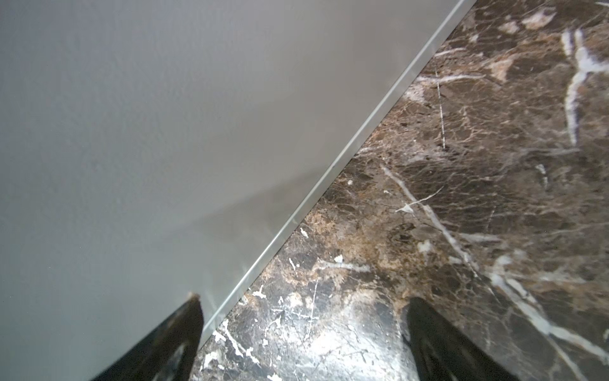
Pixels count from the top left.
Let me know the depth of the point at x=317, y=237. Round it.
18 cm from the camera.

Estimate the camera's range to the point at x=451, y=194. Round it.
15 cm, roughly.

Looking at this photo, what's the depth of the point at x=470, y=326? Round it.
Somewhere near 13 cm.

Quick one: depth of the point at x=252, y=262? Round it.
Roughly 19 cm.

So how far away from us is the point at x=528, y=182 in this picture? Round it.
Looks like 13 cm.

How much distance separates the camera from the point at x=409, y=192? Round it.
The camera is 16 cm from the point at x=409, y=192.

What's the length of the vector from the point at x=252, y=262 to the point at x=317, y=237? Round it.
I'd say 6 cm.

